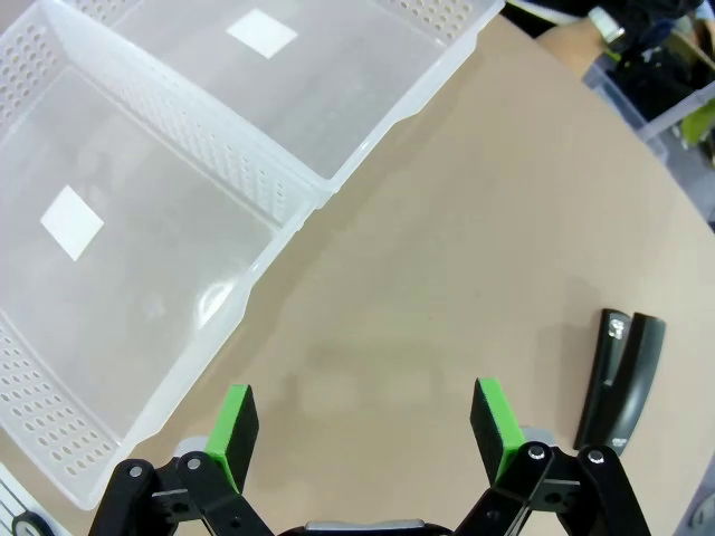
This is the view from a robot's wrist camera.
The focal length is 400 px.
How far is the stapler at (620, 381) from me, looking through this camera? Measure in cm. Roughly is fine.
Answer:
The distance between the lens and the stapler at (620, 381) is 25 cm.
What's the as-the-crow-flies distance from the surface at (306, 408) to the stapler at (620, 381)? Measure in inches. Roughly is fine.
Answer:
The distance of the surface at (306, 408) from the stapler at (620, 381) is about 9 in.
